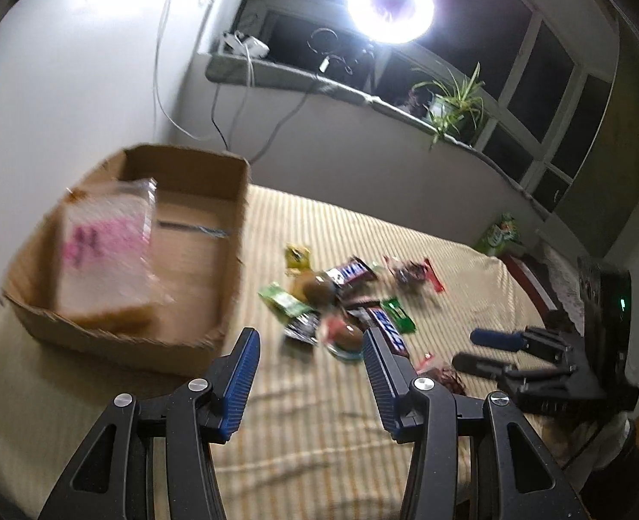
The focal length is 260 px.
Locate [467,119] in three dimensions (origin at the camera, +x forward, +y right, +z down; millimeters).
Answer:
(672, 482, -457)

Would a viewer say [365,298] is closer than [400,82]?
Yes

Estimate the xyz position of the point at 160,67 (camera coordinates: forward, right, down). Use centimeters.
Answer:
(33.6, -30.0, -37.2)

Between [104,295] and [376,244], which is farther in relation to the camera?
[376,244]

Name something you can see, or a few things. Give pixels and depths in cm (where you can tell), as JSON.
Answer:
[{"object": "open cardboard box", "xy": [198, 194], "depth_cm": 31.9}, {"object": "potted plant", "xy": [454, 105], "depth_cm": 62.7}, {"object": "bright lamp", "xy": [388, 5]}, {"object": "green packet", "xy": [500, 234], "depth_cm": 89.8}, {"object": "window ledge", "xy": [360, 96]}]

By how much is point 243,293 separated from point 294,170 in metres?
0.555

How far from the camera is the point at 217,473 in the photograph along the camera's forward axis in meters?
0.111

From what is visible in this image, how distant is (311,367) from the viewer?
198 millimetres

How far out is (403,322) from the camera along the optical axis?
27.5cm

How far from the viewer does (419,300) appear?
0.326 meters

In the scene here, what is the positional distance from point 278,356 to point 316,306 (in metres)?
0.072

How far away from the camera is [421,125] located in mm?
658

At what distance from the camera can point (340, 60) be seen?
0.619 metres

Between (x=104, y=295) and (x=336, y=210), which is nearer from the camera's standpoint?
(x=104, y=295)

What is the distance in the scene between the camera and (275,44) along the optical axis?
107.8cm

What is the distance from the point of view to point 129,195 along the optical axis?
0.170 m

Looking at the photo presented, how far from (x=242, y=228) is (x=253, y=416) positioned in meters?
0.140

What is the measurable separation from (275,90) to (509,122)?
5.769ft
